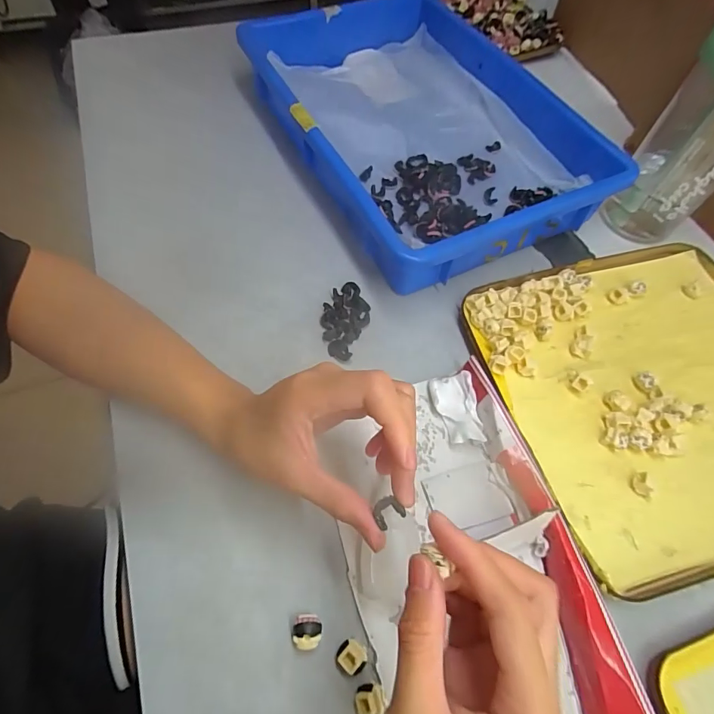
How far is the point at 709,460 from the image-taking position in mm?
312

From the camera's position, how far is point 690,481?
0.30 meters

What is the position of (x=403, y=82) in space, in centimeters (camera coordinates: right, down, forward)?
(5.5, -32.9, 50.9)

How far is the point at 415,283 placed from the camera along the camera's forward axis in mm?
357

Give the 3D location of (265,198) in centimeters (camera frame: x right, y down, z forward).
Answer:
(-9.0, -15.7, 41.7)

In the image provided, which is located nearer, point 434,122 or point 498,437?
point 498,437

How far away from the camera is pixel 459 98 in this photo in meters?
0.49

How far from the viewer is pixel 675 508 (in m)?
0.29

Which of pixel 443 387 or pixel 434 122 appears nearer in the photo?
pixel 443 387

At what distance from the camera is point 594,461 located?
1.008ft

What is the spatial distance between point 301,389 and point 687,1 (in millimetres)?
622

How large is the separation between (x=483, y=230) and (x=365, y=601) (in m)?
0.27

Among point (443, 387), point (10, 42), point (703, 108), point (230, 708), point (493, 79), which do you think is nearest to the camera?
point (230, 708)

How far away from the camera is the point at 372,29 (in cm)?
50.3

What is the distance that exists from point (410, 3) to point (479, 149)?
0.20m

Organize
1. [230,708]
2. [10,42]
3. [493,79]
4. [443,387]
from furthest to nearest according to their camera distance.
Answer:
[10,42] → [493,79] → [443,387] → [230,708]

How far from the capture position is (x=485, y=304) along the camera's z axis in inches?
13.95

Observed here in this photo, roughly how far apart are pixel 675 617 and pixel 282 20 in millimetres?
619

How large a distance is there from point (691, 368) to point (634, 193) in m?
0.19

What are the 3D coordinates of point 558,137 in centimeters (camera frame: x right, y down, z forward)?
(19.9, -21.7, 42.3)

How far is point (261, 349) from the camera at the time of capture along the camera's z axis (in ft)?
1.12

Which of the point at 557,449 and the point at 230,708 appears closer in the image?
the point at 230,708

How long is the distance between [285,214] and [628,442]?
1.123 ft
